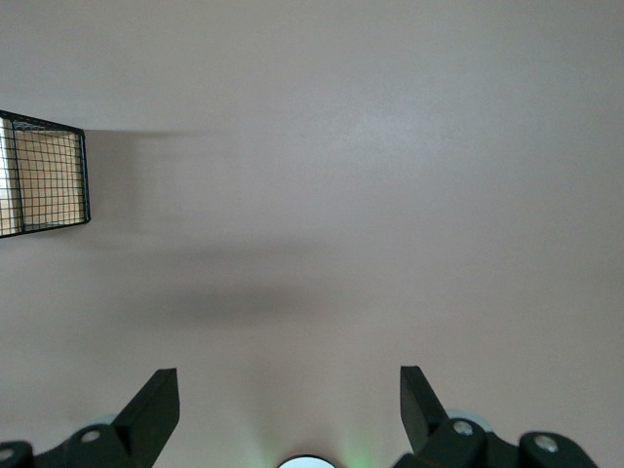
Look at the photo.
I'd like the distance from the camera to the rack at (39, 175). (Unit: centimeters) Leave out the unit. 60.9
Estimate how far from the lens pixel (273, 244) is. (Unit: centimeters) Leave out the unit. 65.1
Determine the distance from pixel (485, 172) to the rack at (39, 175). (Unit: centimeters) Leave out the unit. 73.0
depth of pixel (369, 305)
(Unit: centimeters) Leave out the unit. 66.1
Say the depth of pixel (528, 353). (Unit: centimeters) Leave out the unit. 66.3
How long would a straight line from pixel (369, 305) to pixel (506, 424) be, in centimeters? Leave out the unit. 34.1
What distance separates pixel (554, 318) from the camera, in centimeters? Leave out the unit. 65.2
